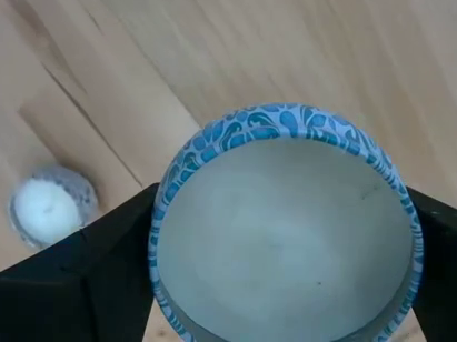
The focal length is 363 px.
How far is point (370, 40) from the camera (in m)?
0.124
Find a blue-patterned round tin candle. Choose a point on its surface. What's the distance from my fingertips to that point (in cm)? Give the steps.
Where the fingertips would meet: pixel (281, 203), depth ≈ 10.9 cm
Blue-patterned round tin candle: pixel (285, 236), depth ≈ 8.0 cm
Ahead = object depth - fingertip depth = 8.0 - 10.9 = -2.9 cm
Right of the fingertips ≈ -0.2 cm
Down from the fingertips ≈ 0.3 cm
Total distance = √(ahead² + right² + down²) = √((-2.9)² + (-0.2)² + 0.3²) = 2.9 cm
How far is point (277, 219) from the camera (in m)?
0.079
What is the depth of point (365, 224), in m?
0.077
